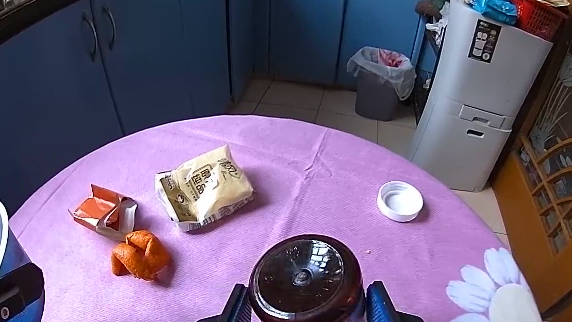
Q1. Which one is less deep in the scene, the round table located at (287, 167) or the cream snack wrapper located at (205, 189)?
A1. The cream snack wrapper.

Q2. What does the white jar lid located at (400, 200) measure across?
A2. 4 centimeters.

